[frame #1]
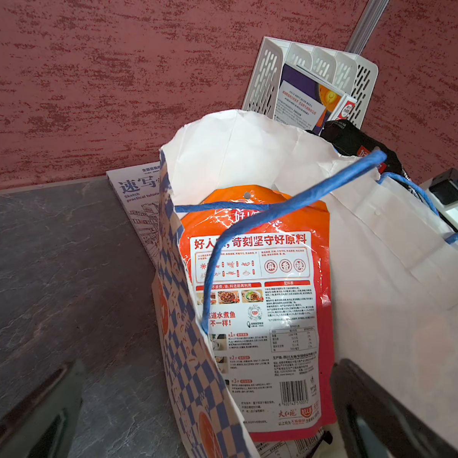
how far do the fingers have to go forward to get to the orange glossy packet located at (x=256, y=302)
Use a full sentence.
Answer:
Along where the gripper points, the separation between its tips and the orange glossy packet located at (x=256, y=302) is 17.4cm.
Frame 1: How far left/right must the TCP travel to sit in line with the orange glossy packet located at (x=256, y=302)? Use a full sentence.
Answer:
The arm's lateral step to align the jaws with the orange glossy packet located at (x=256, y=302) is 5.9cm to the right.
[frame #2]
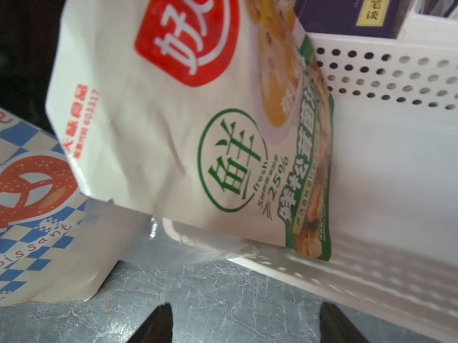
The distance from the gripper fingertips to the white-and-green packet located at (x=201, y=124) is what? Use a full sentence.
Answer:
Measured from the fingertips, the white-and-green packet located at (x=201, y=124) is 7.5cm away.
